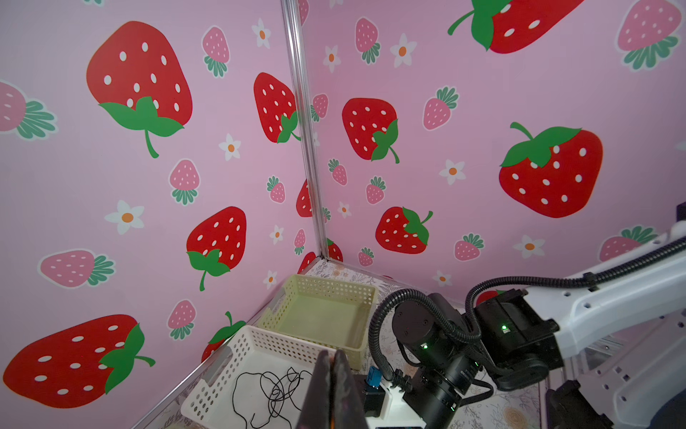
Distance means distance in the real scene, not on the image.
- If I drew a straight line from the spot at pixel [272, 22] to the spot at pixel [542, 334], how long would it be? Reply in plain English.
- The actual distance between the spot at pixel [272, 22] and the spot at pixel [542, 334] is close to 84.9 centimetres.
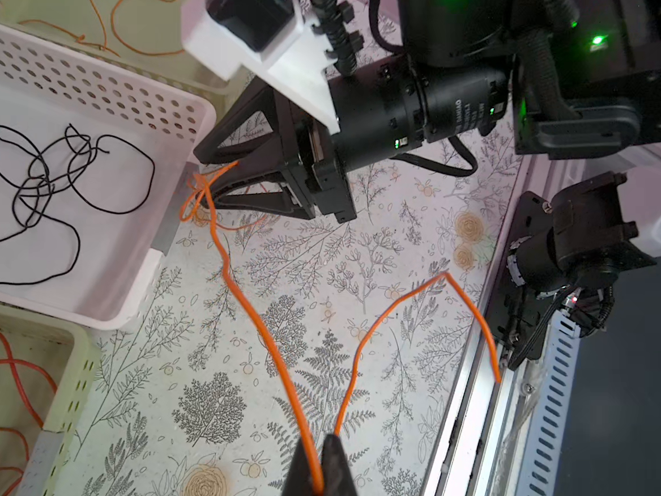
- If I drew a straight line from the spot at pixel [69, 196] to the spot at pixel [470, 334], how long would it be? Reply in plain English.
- The actual distance between the spot at pixel [69, 196] and the spot at pixel [470, 334] is close to 44.7 centimetres.
